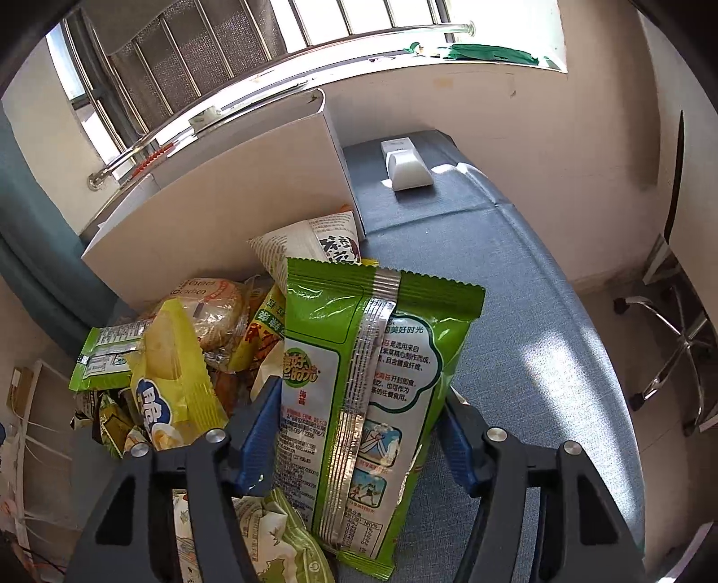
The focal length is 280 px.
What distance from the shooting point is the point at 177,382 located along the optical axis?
10.9cm

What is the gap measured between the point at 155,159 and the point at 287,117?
0.552 metres

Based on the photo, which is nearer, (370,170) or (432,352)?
(432,352)

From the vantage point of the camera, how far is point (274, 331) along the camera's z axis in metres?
0.165

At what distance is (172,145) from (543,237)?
105.9cm

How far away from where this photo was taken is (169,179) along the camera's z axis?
0.323m

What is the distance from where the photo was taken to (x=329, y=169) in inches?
7.22

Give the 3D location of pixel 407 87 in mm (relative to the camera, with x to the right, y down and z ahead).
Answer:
(85, -352, 325)

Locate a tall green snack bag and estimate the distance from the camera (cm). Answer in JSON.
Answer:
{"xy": [373, 372], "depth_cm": 9.0}

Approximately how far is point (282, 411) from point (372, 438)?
3.8cm

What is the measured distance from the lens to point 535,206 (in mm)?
499

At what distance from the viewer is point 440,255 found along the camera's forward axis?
0.207m

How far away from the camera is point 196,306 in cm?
18.8

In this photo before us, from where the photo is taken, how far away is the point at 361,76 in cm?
31.2

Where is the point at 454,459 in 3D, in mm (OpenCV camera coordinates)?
(33, 49, 77)

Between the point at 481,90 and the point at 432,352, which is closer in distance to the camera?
the point at 432,352

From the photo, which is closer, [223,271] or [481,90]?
[223,271]

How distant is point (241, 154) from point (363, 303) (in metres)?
0.151
